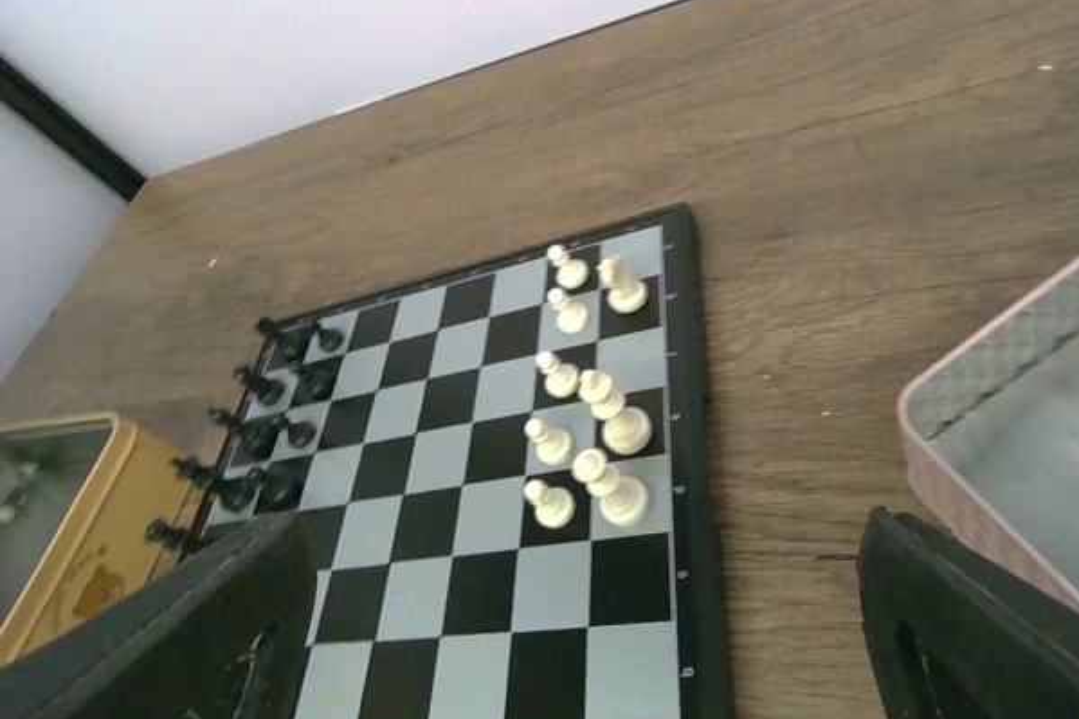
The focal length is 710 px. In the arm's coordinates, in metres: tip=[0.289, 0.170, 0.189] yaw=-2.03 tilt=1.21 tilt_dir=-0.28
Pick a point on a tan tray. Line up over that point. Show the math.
Tan tray: at (1027, 429)
Going straight down, the gripper lands: below the image
Offset right in the image ~ 0.091 m
Offset up in the image ~ 0.092 m
Image right, in the arm's axes = (cos(yaw), sin(yaw)) = (cos(-2.03), sin(-2.03)) = (-0.443, -0.896)
Image up, in the arm's axes = (-sin(yaw), cos(yaw)) = (0.896, -0.443)
Move = offset right * image right + offset up * image up = 0.091 * (-0.443, -0.896) + 0.092 * (0.896, -0.443) = (0.042, -0.122) m
Target = tip + move = (0.289, 0.170) + (0.042, -0.122) = (0.331, 0.048) m
Length of the move = sqrt(0.042**2 + (-0.122)**2) = 0.129 m
Lined up already (within 0.02 m)? 0.129 >= 0.02, so no
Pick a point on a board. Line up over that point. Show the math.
Board: at (465, 617)
Going straight down, the gripper lands: below the image
Offset right in the image ~ -0.123 m
Offset up in the image ~ 0.052 m
Image right, in the arm's axes = (cos(yaw), sin(yaw)) = (cos(-2.03), sin(-2.03)) = (-0.443, -0.896)
Image up, in the arm's axes = (-sin(yaw), cos(yaw)) = (0.896, -0.443)
Move = offset right * image right + offset up * image up = -0.123 * (-0.443, -0.896) + 0.052 * (0.896, -0.443) = (0.101, 0.087) m
Target = tip + move = (0.289, 0.170) + (0.101, 0.087) = (0.390, 0.257) m
Length of the move = sqrt(0.101**2 + 0.087**2) = 0.133 m
Lined up already (within 0.02 m)? 0.133 >= 0.02, so no
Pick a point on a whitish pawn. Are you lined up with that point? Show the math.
Whitish pawn: at (570, 267)
Going straight down, the gripper lands: below the image
Offset right in the image ~ -0.074 m
Offset up in the image ~ 0.212 m
Image right, in the arm's axes = (cos(yaw), sin(yaw)) = (cos(-2.03), sin(-2.03)) = (-0.443, -0.896)
Image up, in the arm's axes = (-sin(yaw), cos(yaw)) = (0.896, -0.443)
Move = offset right * image right + offset up * image up = -0.074 * (-0.443, -0.896) + 0.212 * (0.896, -0.443) = (0.223, -0.028) m
Target = tip + move = (0.289, 0.170) + (0.223, -0.028) = (0.512, 0.142) m
Length of the move = sqrt(0.223**2 + (-0.028)**2) = 0.225 m
Lined up (within 0.02 m)? 0.225 >= 0.02, so no
